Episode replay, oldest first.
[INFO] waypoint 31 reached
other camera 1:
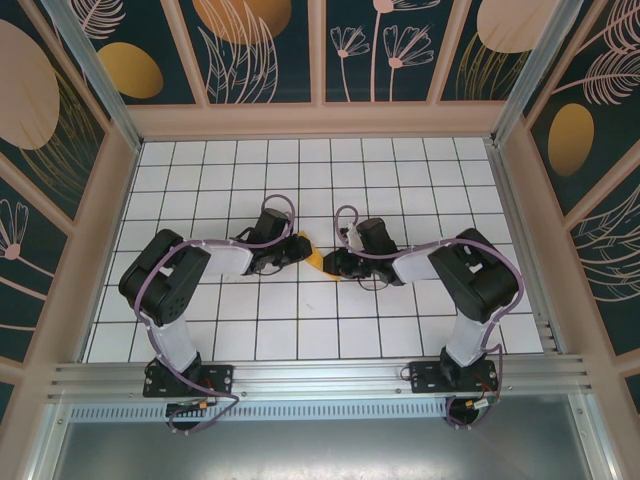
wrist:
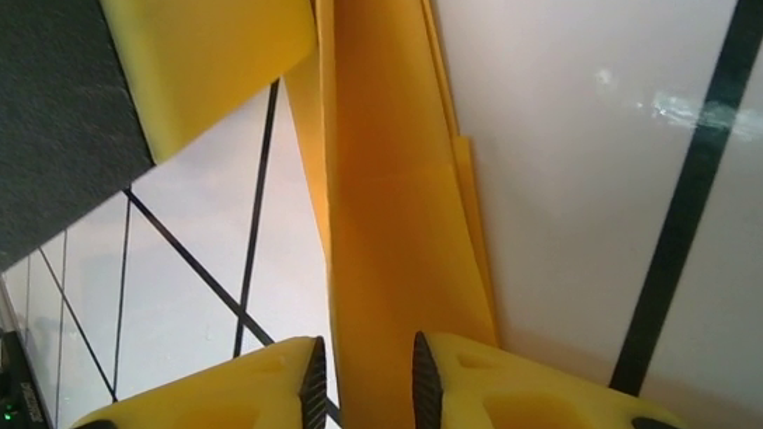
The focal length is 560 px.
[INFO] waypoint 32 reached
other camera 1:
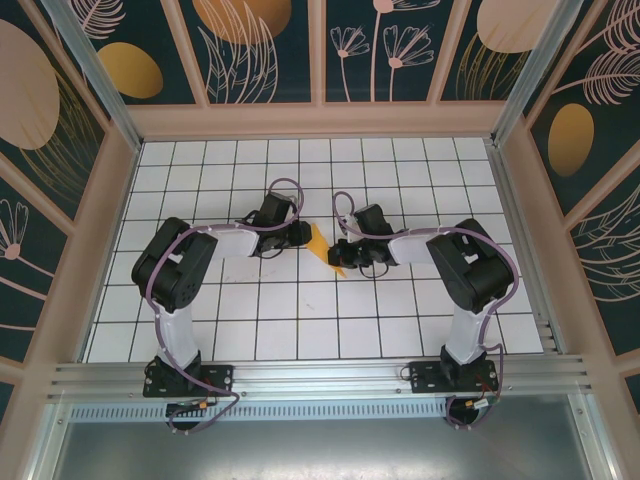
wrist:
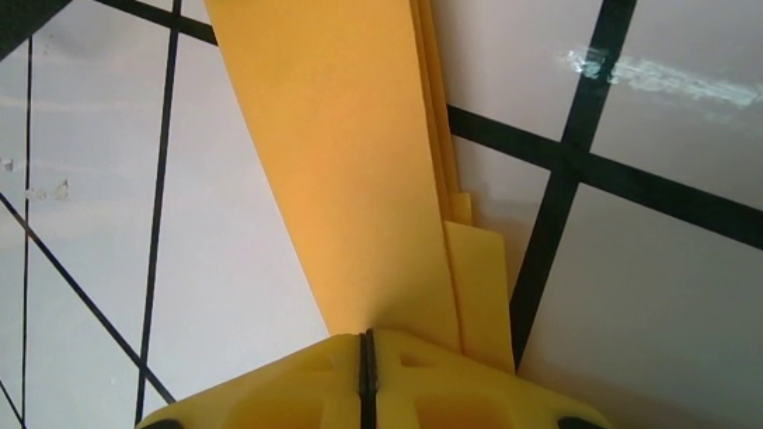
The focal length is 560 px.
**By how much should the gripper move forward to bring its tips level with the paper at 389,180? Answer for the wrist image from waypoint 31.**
roughly 2.1cm

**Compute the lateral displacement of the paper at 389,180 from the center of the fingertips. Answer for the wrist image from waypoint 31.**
0.3cm right

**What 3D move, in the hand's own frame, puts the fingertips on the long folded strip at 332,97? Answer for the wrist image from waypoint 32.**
0.6cm left / 3.9cm up / 2.1cm forward

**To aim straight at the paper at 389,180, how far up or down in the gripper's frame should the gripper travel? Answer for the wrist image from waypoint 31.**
2.3cm up

